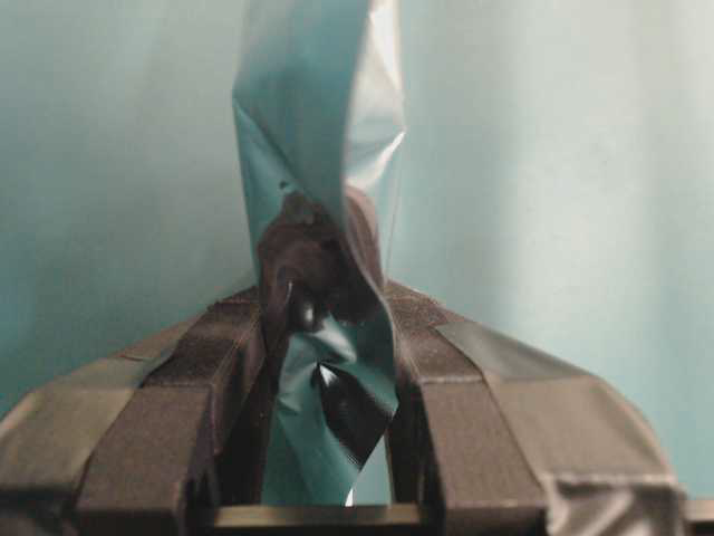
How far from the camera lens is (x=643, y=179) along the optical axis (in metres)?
0.18

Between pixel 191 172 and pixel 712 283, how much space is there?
0.425 ft

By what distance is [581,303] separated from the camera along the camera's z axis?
6.57 inches

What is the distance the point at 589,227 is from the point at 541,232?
0.01 meters

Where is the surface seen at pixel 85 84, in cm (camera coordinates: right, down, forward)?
(-6.3, -4.4, 17.2)

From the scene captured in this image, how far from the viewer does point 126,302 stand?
0.15m

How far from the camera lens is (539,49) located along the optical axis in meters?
0.20

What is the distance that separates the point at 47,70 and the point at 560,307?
0.446 ft

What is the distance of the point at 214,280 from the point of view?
0.16 meters

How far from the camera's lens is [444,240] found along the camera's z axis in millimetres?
169

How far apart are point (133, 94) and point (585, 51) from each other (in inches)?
4.92

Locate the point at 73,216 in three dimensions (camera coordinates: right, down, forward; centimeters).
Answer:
(-6.0, -1.1, 15.8)

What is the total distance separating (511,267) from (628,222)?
0.116 ft

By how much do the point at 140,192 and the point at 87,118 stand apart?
2.4 centimetres

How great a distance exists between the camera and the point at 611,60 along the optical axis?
0.662 feet

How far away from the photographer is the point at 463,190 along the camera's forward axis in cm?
17.6

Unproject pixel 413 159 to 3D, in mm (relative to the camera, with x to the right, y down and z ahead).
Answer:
(17, -26, 177)

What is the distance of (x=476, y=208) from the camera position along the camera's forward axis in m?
0.17
